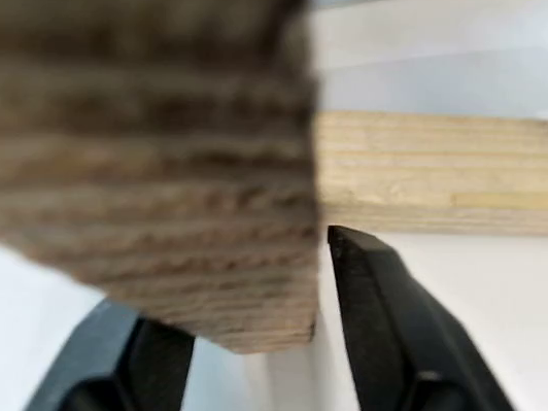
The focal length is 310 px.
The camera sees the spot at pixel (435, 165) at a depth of 11.5 cm.
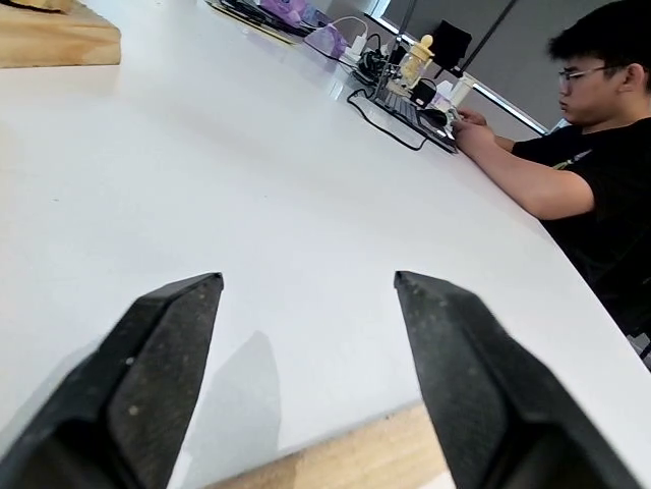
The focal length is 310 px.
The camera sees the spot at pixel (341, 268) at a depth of 18.6 cm.
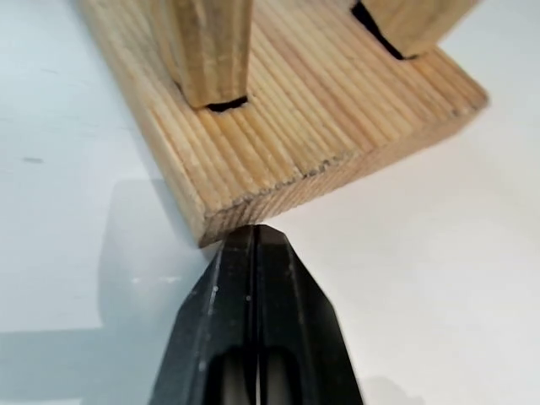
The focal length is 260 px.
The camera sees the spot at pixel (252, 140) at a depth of 8.7 cm.
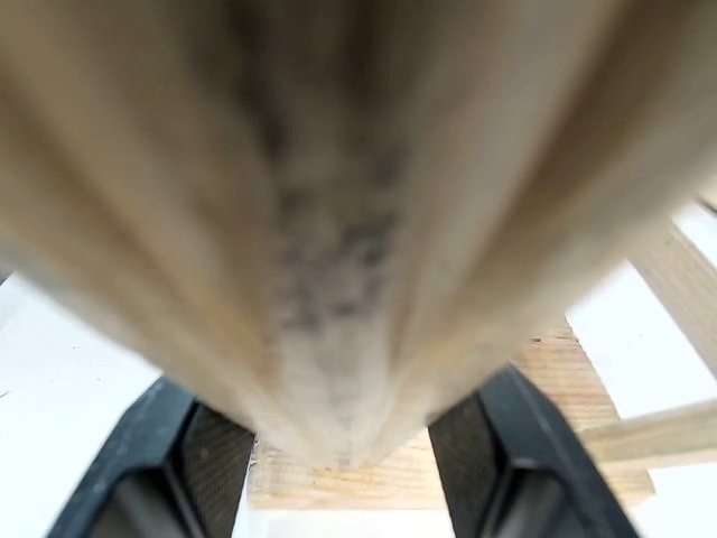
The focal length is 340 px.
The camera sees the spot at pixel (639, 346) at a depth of 27.2 cm.
